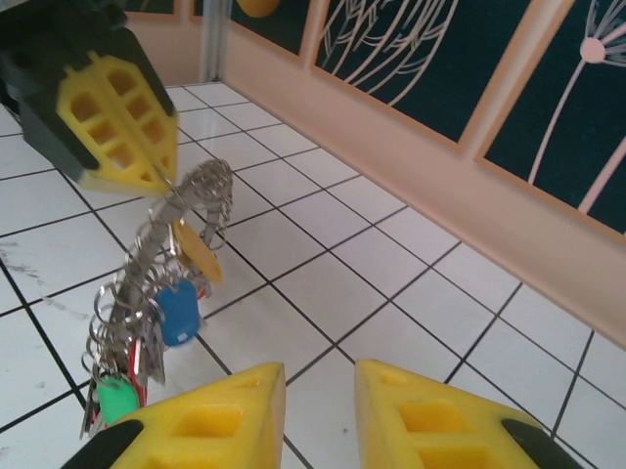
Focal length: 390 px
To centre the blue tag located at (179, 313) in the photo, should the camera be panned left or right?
Left.

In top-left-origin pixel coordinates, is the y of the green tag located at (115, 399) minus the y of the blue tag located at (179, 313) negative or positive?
Positive.

